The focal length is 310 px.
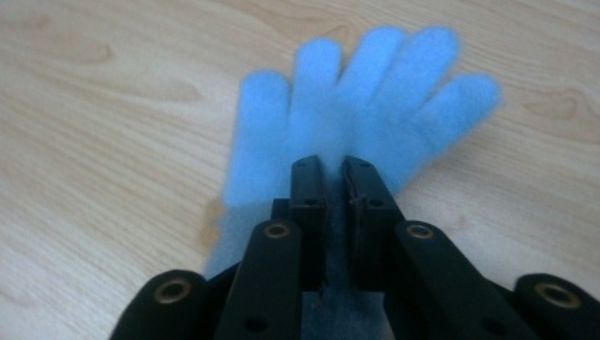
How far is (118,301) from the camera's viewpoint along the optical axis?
0.336ft

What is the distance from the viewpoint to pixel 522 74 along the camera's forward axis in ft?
0.442

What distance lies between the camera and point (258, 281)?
0.187ft

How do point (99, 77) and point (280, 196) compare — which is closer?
point (280, 196)

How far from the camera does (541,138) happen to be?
4.84 inches

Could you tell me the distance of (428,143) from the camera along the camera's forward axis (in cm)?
10.1

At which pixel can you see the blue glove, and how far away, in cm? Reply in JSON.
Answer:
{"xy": [354, 115], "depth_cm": 10.8}

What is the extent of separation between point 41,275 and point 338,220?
10.4 centimetres

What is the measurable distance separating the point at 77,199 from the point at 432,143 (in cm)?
13.1

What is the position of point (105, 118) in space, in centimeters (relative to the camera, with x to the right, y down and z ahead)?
(-8.2, -2.2, 12.9)

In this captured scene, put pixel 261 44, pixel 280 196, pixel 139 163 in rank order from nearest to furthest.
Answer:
pixel 280 196, pixel 139 163, pixel 261 44

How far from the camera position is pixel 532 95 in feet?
0.428

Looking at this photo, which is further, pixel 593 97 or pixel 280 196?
pixel 593 97

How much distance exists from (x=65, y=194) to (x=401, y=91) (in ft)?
0.431

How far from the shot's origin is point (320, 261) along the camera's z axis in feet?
0.252

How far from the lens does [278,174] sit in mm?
98

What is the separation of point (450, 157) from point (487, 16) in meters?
0.084

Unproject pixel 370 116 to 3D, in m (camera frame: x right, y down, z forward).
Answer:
(0.024, -0.018, 0.107)
